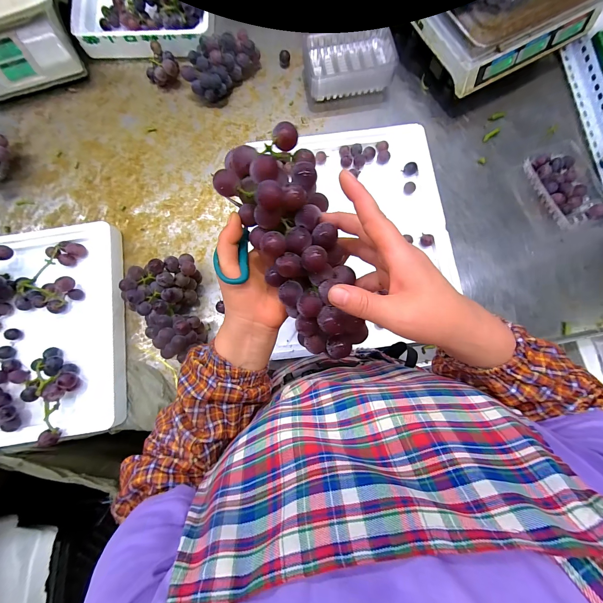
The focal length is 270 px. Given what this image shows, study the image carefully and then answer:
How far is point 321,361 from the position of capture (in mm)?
399

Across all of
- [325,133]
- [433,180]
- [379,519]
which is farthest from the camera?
[325,133]

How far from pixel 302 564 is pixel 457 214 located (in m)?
0.619

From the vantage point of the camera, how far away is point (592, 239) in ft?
1.744

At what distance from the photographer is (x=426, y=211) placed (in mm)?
527

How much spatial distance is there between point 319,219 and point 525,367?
0.717 feet

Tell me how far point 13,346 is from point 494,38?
1071mm

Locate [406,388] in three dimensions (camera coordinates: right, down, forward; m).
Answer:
(0.096, 0.079, 0.242)

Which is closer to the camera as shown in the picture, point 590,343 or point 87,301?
point 87,301

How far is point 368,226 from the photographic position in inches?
8.12

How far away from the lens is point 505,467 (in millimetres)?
172

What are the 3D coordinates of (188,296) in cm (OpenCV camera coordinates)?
(-20.9, -0.8, 49.2)

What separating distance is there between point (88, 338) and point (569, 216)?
1.011 metres

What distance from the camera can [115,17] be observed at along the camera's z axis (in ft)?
1.939

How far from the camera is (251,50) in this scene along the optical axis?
0.563m

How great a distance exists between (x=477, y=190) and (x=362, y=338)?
0.506 m

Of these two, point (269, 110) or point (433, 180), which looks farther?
point (269, 110)

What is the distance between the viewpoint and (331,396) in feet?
0.821

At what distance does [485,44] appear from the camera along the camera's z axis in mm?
499

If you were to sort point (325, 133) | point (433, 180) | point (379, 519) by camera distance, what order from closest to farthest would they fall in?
point (379, 519)
point (433, 180)
point (325, 133)

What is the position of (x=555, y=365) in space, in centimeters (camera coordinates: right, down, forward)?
(22.6, 5.6, 23.6)

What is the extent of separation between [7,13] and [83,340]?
0.631 meters
